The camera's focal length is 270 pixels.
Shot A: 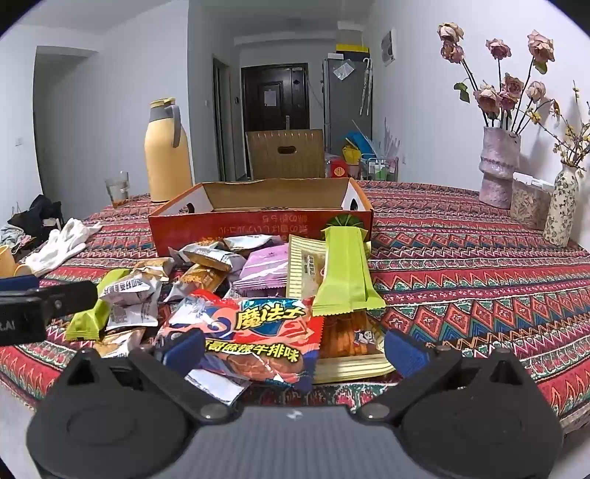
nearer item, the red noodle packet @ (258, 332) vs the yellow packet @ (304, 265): the red noodle packet
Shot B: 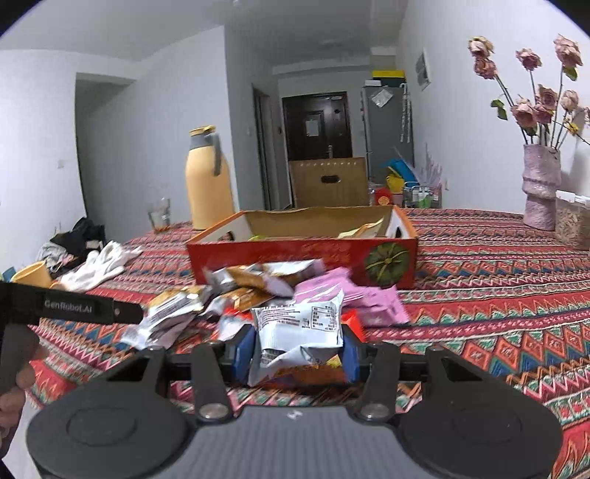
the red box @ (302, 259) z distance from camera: 36 centimeters
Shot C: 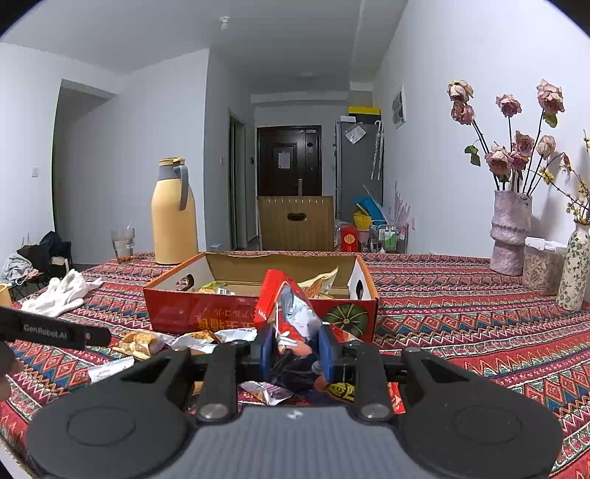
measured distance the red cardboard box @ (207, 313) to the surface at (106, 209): 362 centimeters
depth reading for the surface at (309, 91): 404 centimeters
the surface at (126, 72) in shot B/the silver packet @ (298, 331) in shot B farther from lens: the surface at (126, 72) in shot B
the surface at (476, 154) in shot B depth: 118 centimeters
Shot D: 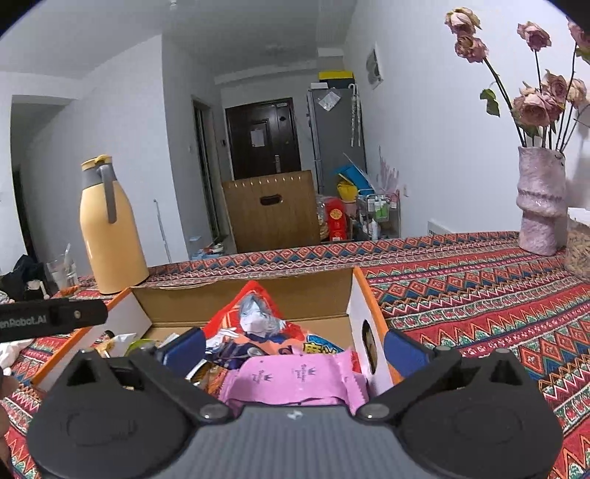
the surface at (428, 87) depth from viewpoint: 106 centimeters
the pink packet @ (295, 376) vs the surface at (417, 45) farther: the surface at (417, 45)
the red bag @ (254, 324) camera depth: 22 centimeters
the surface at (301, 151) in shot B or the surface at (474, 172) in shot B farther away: the surface at (301, 151) in shot B
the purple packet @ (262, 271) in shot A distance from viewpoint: 29 centimeters
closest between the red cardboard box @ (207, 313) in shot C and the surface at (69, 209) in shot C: the red cardboard box @ (207, 313) in shot C
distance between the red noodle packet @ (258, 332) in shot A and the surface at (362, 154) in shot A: 279 centimeters
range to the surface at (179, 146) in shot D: 261 centimeters
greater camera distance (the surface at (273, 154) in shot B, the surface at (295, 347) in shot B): the surface at (273, 154) in shot B
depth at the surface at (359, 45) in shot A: 280 centimeters
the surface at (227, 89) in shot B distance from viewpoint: 252 centimeters
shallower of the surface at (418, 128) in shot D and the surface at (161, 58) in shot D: the surface at (418, 128) in shot D
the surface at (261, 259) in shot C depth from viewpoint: 56 centimeters
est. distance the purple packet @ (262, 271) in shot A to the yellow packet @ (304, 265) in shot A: 4 centimeters
